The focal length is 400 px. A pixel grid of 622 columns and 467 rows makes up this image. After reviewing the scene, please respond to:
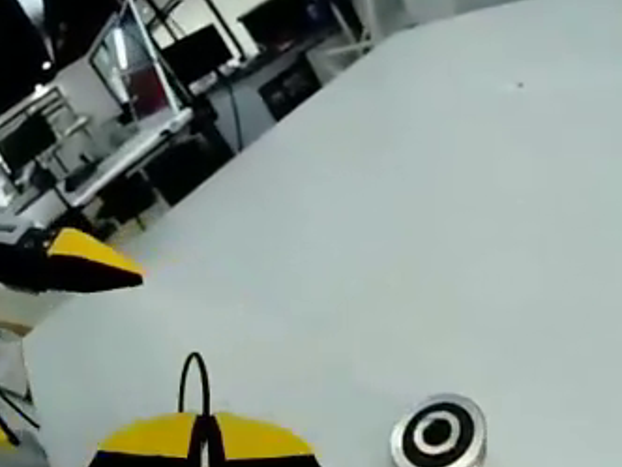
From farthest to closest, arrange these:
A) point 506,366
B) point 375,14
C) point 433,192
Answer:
point 375,14 > point 433,192 > point 506,366

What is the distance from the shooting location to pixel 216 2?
3494 mm

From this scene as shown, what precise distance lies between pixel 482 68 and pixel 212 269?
46.5 cm

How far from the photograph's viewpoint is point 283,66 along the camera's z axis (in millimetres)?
2001

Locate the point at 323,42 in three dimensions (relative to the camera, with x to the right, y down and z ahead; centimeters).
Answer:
(11.6, -106.8, 207.2)

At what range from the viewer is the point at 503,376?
0.564 feet

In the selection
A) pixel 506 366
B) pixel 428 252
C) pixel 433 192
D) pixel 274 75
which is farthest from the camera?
pixel 274 75

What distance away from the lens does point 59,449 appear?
23.5cm

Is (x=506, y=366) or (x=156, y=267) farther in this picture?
(x=156, y=267)

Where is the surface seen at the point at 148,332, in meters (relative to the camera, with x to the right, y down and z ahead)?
(-0.145, 0.094, 0.335)

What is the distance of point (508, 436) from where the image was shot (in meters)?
0.15

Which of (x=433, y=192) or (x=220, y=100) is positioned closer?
(x=433, y=192)

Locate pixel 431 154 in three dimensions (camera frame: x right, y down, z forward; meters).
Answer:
(0.124, -0.075, 0.380)

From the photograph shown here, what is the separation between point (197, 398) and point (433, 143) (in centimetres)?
32.6

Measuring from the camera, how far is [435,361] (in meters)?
0.20

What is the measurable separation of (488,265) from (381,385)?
0.10m

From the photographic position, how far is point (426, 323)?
223 mm

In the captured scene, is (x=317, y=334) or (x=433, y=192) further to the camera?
(x=433, y=192)

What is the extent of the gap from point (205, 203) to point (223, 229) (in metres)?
0.12

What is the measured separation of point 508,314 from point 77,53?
4.88 meters

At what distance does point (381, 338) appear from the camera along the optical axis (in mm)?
229

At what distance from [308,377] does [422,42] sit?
80.4cm

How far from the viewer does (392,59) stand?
78.8 centimetres
